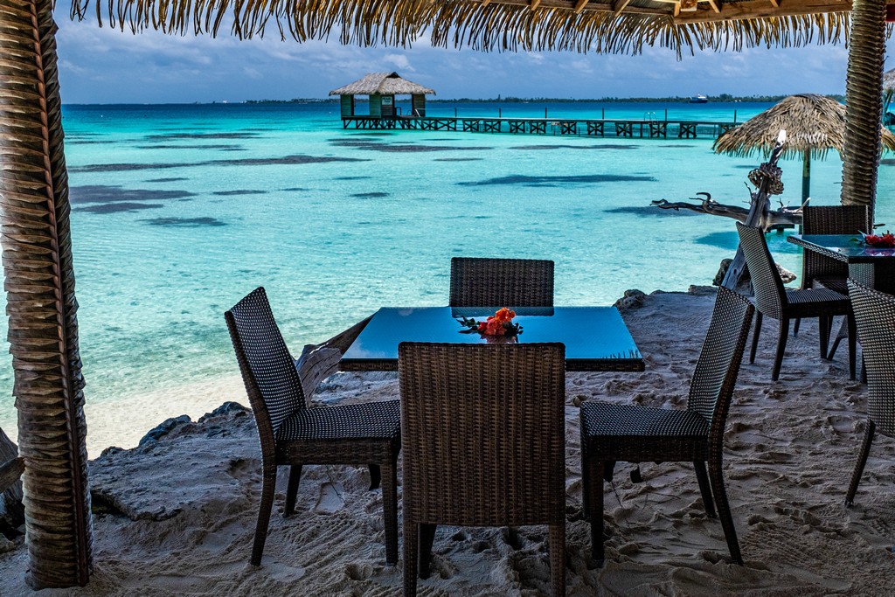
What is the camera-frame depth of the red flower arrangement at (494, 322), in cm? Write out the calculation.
Opposite edges: (460, 332), (514, 319)
Real size across the line of sight ~ 18.1 cm
Size in pixels = sqrt((514 - 460)**2 + (332 - 319)**2) = 56 px
Focal length ~ 860 px
Depth = focal length * real size / size in pixels = 860 * 18.1 / 56 = 278.0 cm
